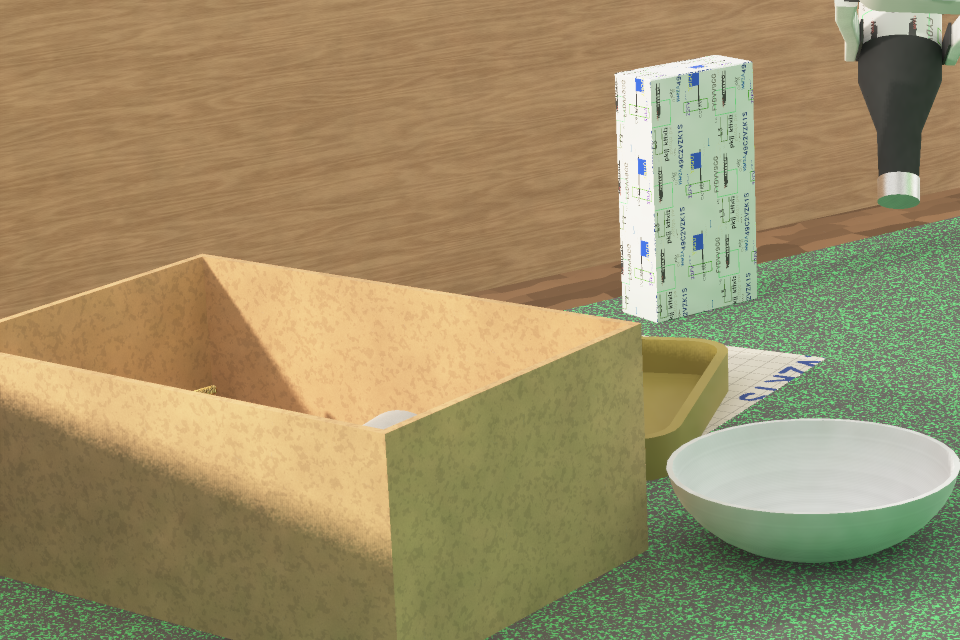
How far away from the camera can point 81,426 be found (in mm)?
1286

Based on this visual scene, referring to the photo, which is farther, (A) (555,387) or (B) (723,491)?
(B) (723,491)

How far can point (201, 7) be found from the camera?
14.741 ft

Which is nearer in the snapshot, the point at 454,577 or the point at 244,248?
the point at 454,577

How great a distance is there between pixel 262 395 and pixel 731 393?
294 mm

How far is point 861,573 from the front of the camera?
1301mm

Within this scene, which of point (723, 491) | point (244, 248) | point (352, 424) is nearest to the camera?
point (352, 424)

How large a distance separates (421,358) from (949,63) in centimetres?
65.6

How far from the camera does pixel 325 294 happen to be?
1.43 metres

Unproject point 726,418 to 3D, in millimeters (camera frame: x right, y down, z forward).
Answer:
(144, 58, 1545)

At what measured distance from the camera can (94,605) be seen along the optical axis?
130.8 cm

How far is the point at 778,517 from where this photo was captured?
4.173ft

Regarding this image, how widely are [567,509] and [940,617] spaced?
185 mm

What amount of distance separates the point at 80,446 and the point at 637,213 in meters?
0.56

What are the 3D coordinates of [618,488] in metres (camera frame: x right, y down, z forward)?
(0.069, 0.084, 1.316)

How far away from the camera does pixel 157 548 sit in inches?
50.13

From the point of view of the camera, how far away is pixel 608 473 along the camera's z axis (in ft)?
4.29
